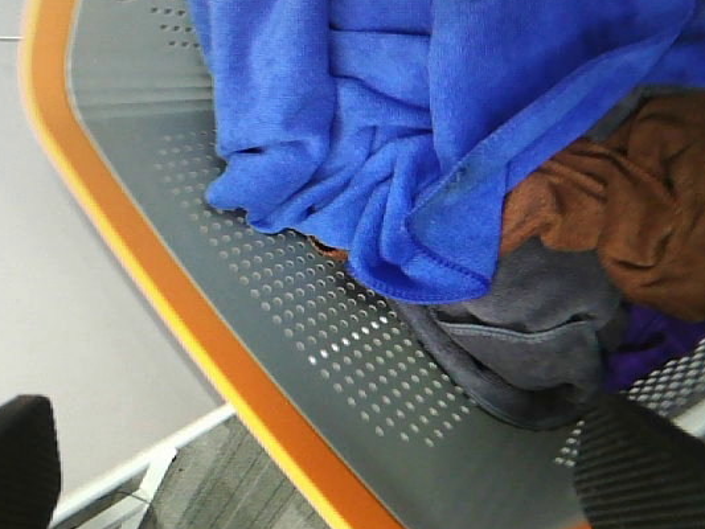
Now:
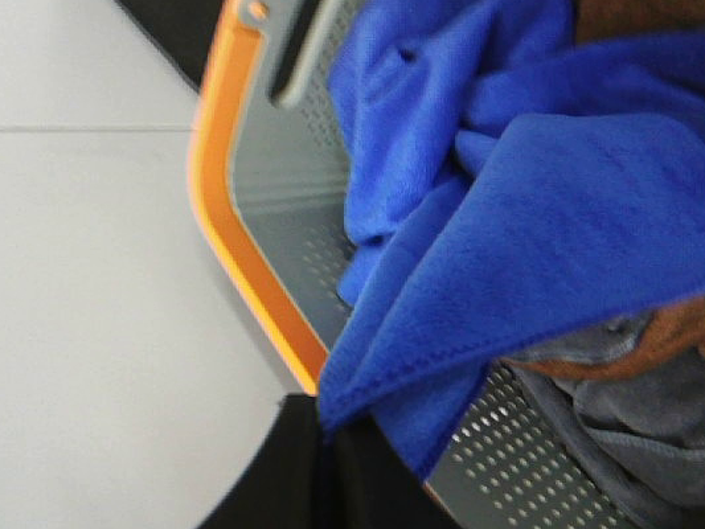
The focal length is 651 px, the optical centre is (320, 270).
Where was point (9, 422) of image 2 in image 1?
out of view
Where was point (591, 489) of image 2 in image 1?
[446, 382]
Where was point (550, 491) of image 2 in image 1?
[405, 385]
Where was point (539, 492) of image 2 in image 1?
[393, 387]
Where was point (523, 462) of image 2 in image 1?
[379, 359]
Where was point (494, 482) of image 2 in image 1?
[348, 379]
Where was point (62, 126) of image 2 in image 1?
out of view
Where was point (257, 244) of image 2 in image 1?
[102, 150]
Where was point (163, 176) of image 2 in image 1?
[9, 88]
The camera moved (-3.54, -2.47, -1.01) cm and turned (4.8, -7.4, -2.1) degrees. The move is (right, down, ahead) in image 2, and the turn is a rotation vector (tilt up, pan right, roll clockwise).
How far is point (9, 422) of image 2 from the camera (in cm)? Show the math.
Match in image 1: out of view, so can't triangulate
Depth by eye ≈ 37.2 cm
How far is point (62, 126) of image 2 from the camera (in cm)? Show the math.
Match in image 1: out of view, so can't triangulate
Depth by eye ≈ 54.8 cm
